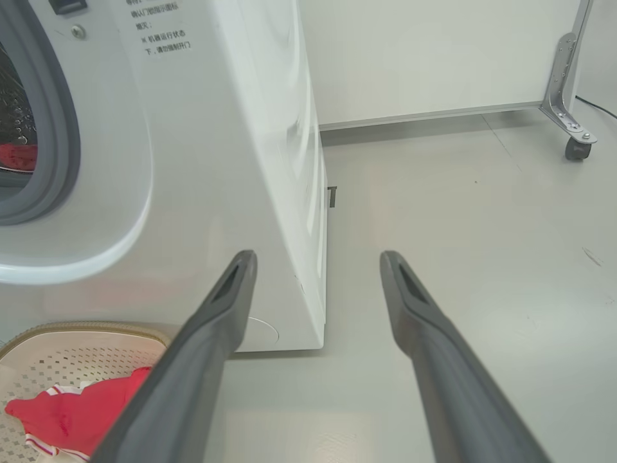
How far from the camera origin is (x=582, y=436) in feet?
1.046

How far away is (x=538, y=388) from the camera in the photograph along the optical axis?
36.5 cm

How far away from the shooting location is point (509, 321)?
43.8 cm

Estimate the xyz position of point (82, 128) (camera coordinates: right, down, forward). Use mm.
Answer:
(-175, -79, 243)

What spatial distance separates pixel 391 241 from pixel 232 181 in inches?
16.33

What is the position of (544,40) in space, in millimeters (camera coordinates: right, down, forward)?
(502, -406, 683)

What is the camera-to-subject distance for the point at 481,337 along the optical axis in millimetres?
428

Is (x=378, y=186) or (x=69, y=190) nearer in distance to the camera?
(x=69, y=190)

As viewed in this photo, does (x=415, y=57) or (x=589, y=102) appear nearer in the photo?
(x=415, y=57)

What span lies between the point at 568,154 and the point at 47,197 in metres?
0.908

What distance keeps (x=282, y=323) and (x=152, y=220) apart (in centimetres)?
19.6

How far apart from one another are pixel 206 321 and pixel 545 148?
89.6 centimetres

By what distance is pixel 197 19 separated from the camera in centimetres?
18.4

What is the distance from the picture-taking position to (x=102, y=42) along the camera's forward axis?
0.202m

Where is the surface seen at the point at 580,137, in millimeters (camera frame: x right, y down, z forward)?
(565, -197, 659)

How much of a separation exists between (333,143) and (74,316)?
29.39 inches

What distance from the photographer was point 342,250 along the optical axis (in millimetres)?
602

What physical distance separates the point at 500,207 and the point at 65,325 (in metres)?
0.740

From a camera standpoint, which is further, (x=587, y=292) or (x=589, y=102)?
(x=589, y=102)

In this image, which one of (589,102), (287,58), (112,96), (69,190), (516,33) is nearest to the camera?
(112,96)

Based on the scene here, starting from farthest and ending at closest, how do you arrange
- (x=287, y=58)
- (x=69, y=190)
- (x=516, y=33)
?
(x=516, y=33), (x=287, y=58), (x=69, y=190)

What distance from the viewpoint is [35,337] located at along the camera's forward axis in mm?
385

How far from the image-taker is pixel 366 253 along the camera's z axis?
58.5 cm
